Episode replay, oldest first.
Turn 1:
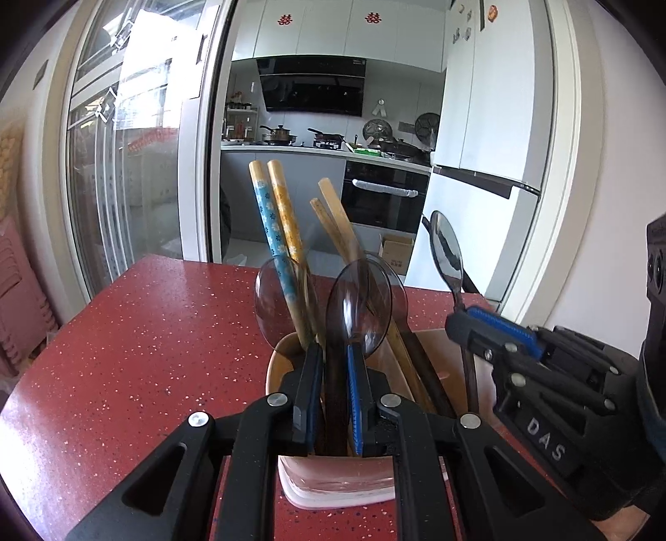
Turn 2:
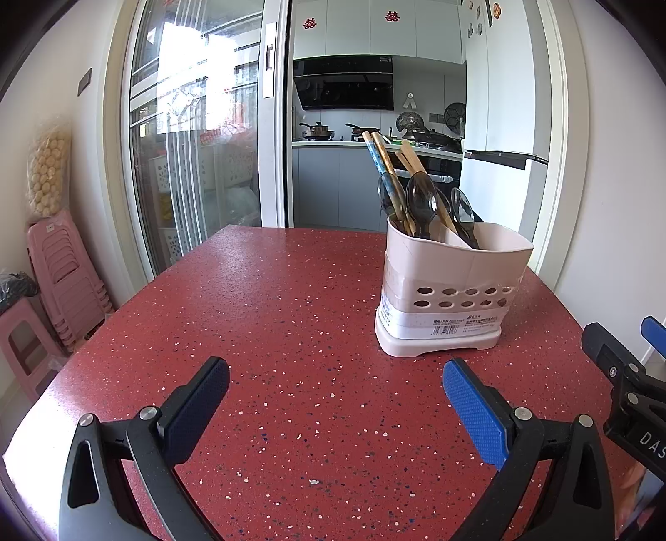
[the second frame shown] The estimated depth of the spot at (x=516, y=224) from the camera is 22.1 in.
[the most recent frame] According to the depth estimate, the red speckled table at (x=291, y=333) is 11.4 in from the camera.
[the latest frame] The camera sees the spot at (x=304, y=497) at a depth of 5.3 in.
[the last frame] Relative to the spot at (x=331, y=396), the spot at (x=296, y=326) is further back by 3.3 in.
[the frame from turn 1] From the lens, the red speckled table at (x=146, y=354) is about 9.7 in away.
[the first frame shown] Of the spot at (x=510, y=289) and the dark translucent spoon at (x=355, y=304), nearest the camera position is the dark translucent spoon at (x=355, y=304).
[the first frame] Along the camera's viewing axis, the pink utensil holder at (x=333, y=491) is 4.6 in out.
